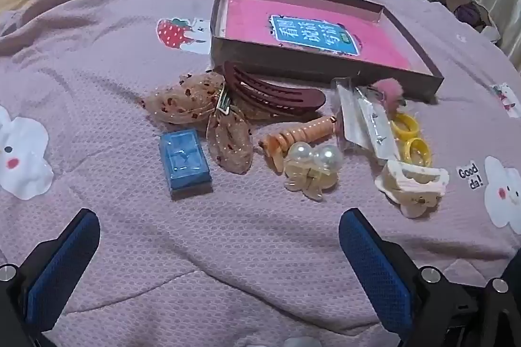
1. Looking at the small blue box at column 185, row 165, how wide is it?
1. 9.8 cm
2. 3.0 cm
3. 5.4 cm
2
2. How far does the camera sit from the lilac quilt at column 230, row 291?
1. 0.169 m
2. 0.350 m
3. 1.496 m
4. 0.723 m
1
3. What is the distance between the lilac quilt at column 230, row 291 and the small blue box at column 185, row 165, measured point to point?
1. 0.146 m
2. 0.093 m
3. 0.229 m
2
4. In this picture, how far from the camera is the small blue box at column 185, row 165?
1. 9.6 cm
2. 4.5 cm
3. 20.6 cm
3
